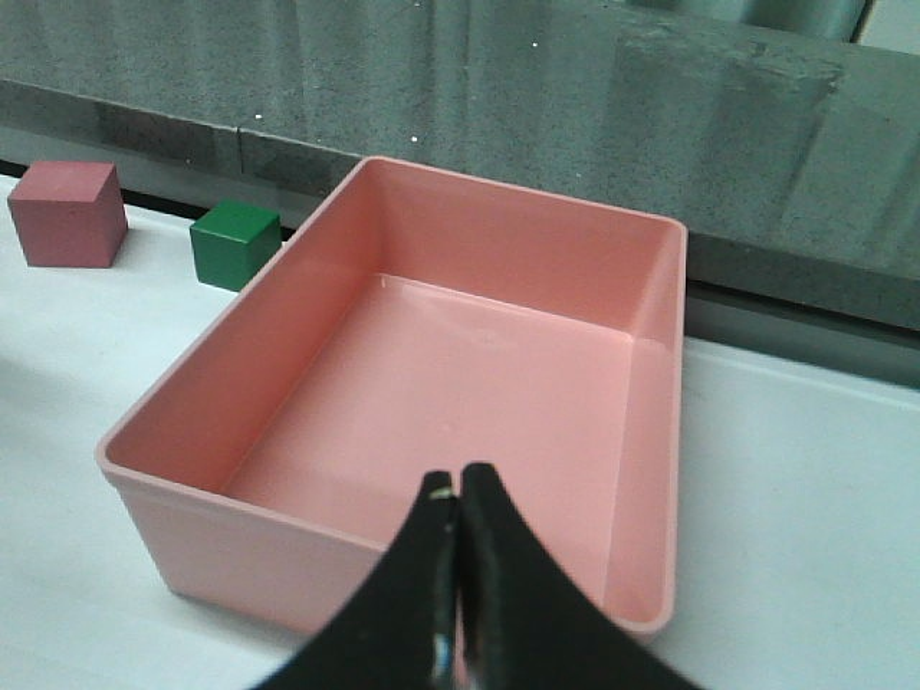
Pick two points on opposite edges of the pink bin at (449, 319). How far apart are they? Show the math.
Actual size ≈ 25.5 cm
Edges: (151, 388), (678, 406)
Size in pixels = sqrt((678 - 151)^2 + (406 - 388)^2) = 527 px
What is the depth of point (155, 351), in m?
0.493
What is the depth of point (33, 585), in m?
0.353
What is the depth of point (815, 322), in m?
0.540
